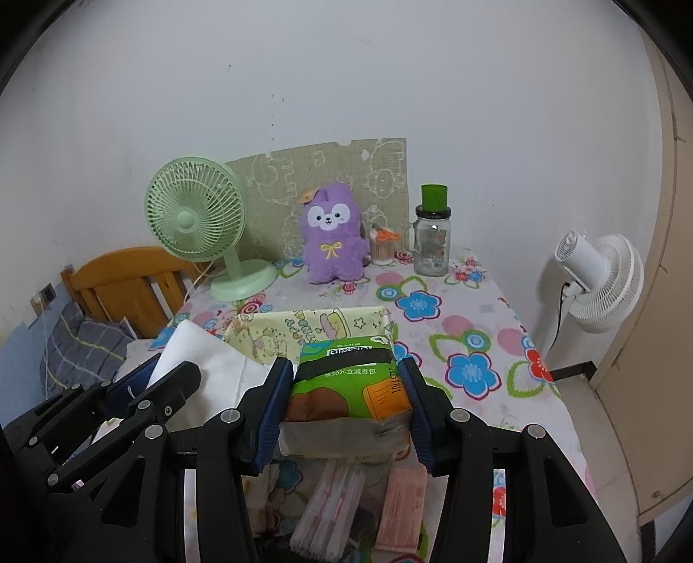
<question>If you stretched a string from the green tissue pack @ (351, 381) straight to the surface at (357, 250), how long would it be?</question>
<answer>About 462 millimeters.</answer>
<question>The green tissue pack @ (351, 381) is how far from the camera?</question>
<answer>About 104 millimeters.</answer>
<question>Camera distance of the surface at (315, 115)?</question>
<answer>About 495 millimeters.</answer>
